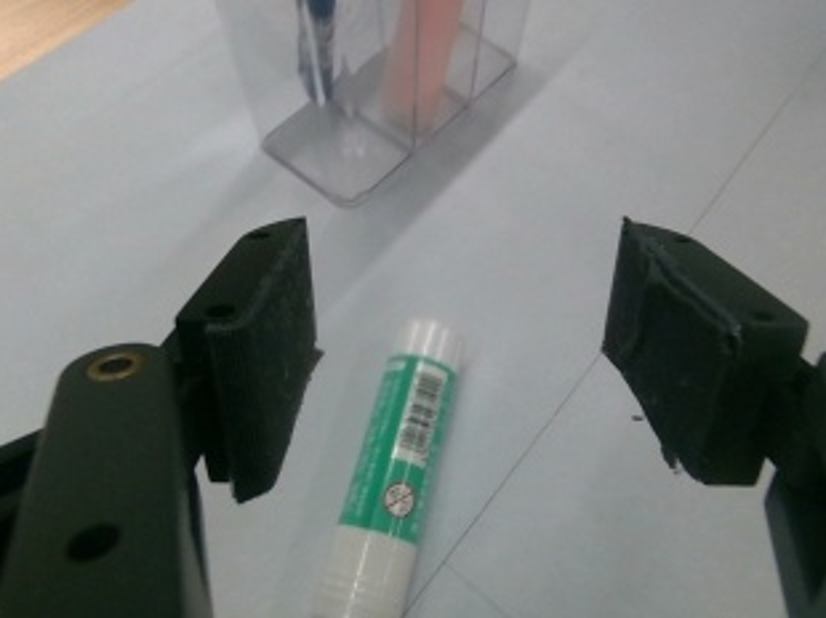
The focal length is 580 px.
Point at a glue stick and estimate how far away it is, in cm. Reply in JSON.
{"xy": [393, 467], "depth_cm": 17.4}
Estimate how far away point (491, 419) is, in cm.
20.7
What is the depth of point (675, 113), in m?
0.279
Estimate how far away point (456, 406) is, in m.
0.209
